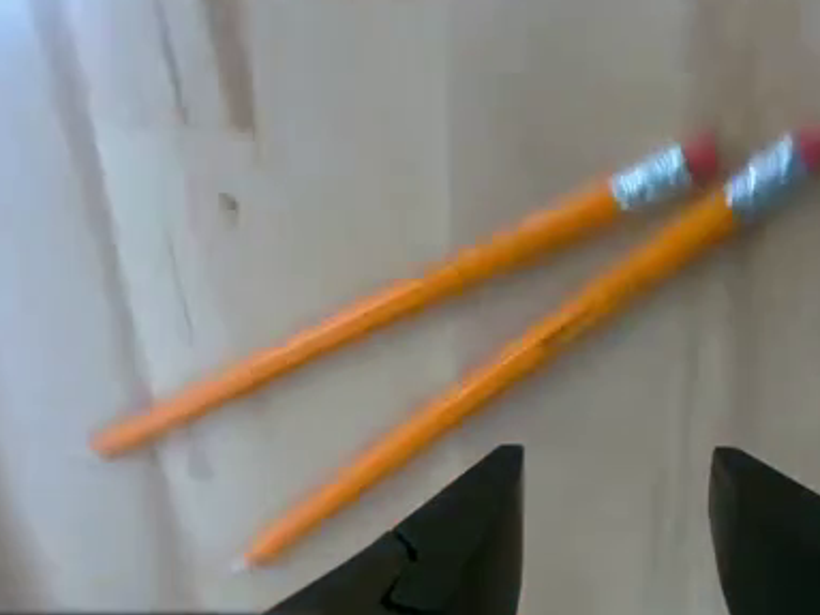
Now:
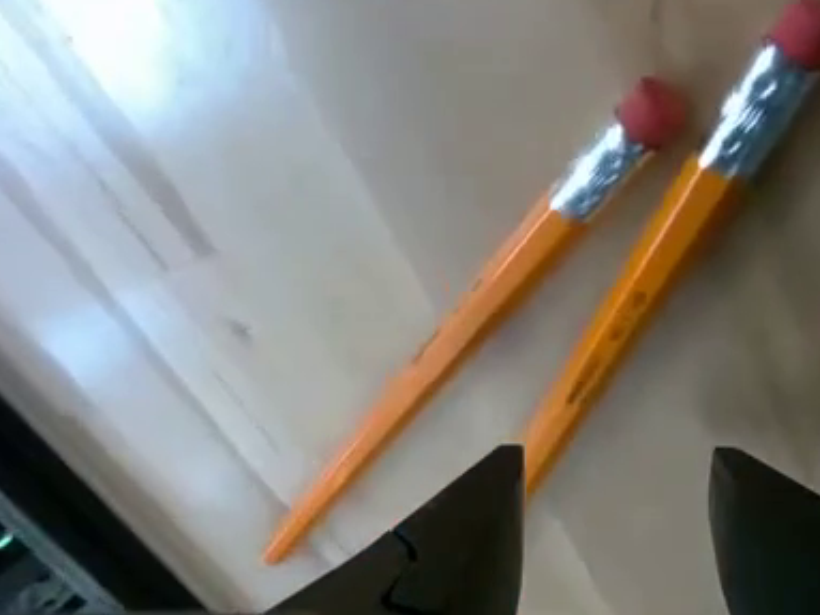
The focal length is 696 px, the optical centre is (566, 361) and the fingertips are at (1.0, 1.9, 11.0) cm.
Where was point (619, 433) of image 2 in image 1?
[547, 393]
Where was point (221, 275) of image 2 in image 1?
[250, 155]
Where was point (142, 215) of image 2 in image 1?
[191, 62]
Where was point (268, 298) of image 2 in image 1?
[289, 193]
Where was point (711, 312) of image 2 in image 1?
[668, 310]
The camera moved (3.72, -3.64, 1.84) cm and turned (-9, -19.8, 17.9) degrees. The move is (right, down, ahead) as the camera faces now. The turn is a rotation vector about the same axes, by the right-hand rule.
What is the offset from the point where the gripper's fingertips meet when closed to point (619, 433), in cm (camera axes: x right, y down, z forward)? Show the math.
In image 1: (547, 393)
Lens distortion: small
Corrected for the turn = (547, 393) rotated by (9, 19.8, -17.9) degrees = (786, 248)
Shift in y = 248 - 433 = -185 px
Pixels from centre = 248 - 361 = -113 px
Depth = (focal length · move down - pixels from centre · move ahead) / shift = (696 · (-3.64) - (-113) · 1.84) / (-185) = (-2533.44 - (-207.92)) / (-185) = -2325.52 / (-185) = 12.6 cm
Right of the camera = (x - centre x) · depth / focal length = (619 - 566) · 12.6 / 696 = 1.0 cm
Down from the camera = (y - centre y) · depth / focal length = (433 - 361) · 12.6 / 696 = 1.3 cm
Offset = (right, down, depth) - fingertips = (1.0, 1.3, 12.6) - (1.0, 1.9, 11.0) = (0.0, -0.6, 1.6) cm
Between the fingers? no
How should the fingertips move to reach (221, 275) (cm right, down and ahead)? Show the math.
In image 1: (250, 155)
Lens distortion: small
Corrected for the turn = (250, 155) rotated by (9, 19.8, -17.9) degrees = (438, 126)
Shift in x = 438 - 221 = 217 px
Pixels from centre = 438 - 566 = -128 px
Depth = (focal length · move right - pixels from centre · move ahead) / shift = (696 · 3.72 - (-128) · 1.84) / 217 = (2589.12 - (-235.52)) / 217 = 2824.64 / 217 = 13.0 cm
Right of the camera = (x - centre x) · depth / focal length = (221 - 566) · 13.0 / 696 = -6.4 cm
Down from the camera = (y - centre y) · depth / focal length = (275 - 361) · 13.0 / 696 = -1.6 cm
Offset = (right, down, depth) - fingertips = (-6.4, -1.6, 13.0) - (1.0, 1.9, 11.0) = (-7.4, -3.5, 2.0) cm
Between the fingers? no
